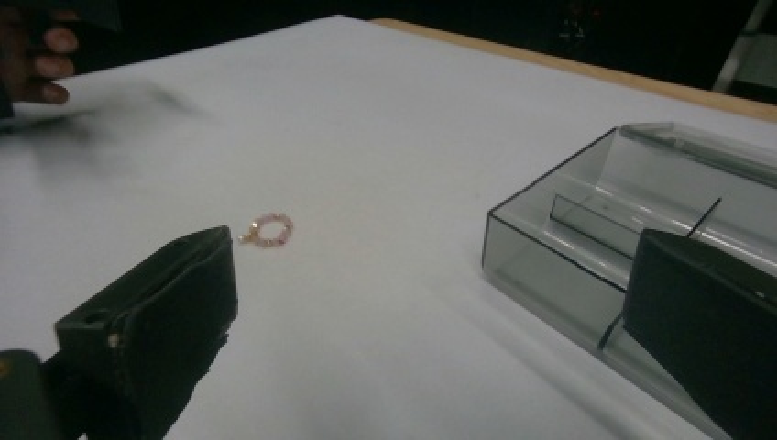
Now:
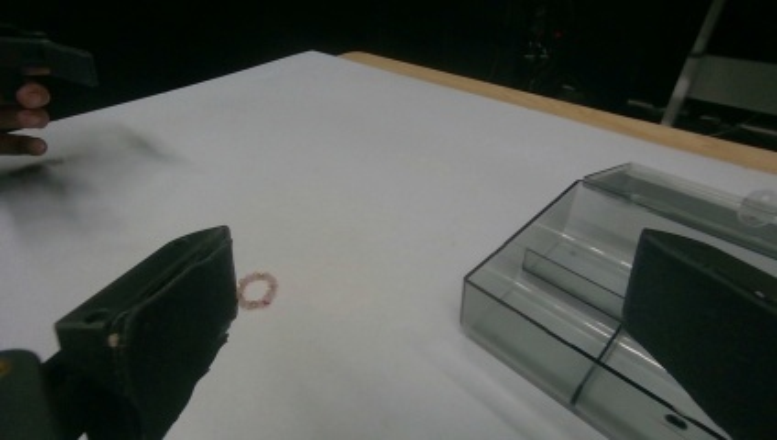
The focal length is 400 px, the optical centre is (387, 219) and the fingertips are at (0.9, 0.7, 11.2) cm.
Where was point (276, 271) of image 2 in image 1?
[292, 213]
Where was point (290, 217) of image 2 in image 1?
[309, 165]
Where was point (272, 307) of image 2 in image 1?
[287, 246]
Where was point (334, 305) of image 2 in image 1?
[350, 247]
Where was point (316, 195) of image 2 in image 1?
[336, 145]
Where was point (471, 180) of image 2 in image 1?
[499, 135]
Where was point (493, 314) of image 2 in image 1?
[520, 258]
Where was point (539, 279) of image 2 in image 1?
[570, 229]
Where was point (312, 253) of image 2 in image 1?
[330, 198]
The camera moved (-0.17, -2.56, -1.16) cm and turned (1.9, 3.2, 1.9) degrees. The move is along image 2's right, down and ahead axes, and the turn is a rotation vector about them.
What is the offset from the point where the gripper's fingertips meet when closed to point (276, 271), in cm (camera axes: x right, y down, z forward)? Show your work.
In image 1: (292, 213)
Lens distortion: small
Without the rotation = (292, 213) rotated by (-1.9, -3.2, -1.9) degrees = (268, 230)
Disparity in y = 230 - 271 = -41 px
Pixels from centre = 230 - 219 = 11 px
Depth = (focal length * move down - pixels from centre * move ahead) / disparity = (400 * (-2.56) - 11 * (-1.16)) / (-41) = (-1024 - (-12.76)) / (-41) = -1011.24 / (-41) = 24.7 cm
Right of the camera = (x - centre x) * depth / focal length = (276 - 387) * 24.7 / 400 = -6.9 cm
Down from the camera = (y - centre y) * depth / focal length = (271 - 219) * 24.7 / 400 = 3.2 cm
Offset = (right, down, depth) - fingertips = (-6.9, 3.2, 24.7) - (0.9, 0.7, 11.2) = (-7.8, 2.5, 13.5) cm
Would closing now pinch that exact spot? no
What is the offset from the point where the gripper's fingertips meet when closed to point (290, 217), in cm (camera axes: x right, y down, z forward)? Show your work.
In image 1: (309, 165)
Lens distortion: small
Without the rotation = (309, 165) rotated by (-1.9, -3.2, -1.9) degrees = (284, 181)
Disparity in y = 181 - 217 = -36 px
Pixels from centre = 181 - 219 = -38 px
Depth = (focal length * move down - pixels from centre * move ahead) / disparity = (400 * (-2.56) - (-38) * (-1.16)) / (-36) = (-1024 - 44.08) / (-36) = -1068.08 / (-36) = 29.7 cm
Right of the camera = (x - centre x) * depth / focal length = (290 - 387) * 29.7 / 400 = -7.2 cm
Down from the camera = (y - centre y) * depth / focal length = (217 - 219) * 29.7 / 400 = -0.1 cm
Offset = (right, down, depth) - fingertips = (-7.2, -0.1, 29.7) - (0.9, 0.7, 11.2) = (-8.1, -0.8, 18.5) cm
Would closing now pinch that exact spot? no
